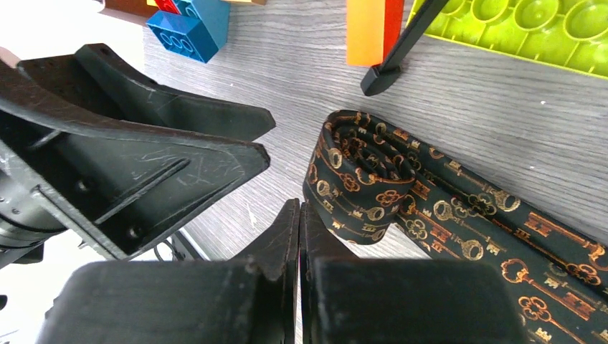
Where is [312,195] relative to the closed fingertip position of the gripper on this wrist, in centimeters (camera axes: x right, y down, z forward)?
(0.7, -0.5, 1.7)

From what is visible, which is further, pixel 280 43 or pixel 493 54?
pixel 280 43

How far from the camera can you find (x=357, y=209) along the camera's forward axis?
0.483 feet

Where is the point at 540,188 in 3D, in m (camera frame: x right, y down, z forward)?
(0.096, 0.006, 0.125)

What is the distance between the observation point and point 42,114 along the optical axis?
11.6cm

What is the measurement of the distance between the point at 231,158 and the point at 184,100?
7.3 centimetres

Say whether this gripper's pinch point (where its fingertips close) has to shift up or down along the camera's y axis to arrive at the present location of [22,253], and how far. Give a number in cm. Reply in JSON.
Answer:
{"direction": "down", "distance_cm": 3.2}

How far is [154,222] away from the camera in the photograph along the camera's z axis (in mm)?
155

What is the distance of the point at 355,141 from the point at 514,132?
0.071 m

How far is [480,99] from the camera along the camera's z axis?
0.136m

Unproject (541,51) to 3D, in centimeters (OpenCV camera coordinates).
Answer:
(8.7, -4.5, 11.3)

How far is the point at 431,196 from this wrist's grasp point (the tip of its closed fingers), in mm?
65

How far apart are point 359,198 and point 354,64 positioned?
7.5 cm

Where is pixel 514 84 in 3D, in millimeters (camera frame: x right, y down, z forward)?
(86, -37, 126)

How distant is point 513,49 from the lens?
119 millimetres

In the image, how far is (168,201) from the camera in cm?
15.0

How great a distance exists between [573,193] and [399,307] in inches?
5.02

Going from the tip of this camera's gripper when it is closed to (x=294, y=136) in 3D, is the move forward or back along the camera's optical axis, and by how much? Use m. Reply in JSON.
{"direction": "forward", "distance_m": 0.086}

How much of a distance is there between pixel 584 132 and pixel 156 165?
6.80 inches

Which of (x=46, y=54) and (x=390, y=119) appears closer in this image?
(x=390, y=119)

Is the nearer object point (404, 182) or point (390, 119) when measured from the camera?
point (404, 182)

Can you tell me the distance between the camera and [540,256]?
0.123 m

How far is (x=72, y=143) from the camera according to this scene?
13.1 centimetres

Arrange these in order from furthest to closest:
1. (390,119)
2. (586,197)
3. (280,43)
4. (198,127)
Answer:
1. (280,43)
2. (198,127)
3. (390,119)
4. (586,197)

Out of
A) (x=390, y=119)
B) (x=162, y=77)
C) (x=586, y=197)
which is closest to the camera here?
(x=586, y=197)

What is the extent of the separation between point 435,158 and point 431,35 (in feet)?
0.184

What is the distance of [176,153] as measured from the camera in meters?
0.138
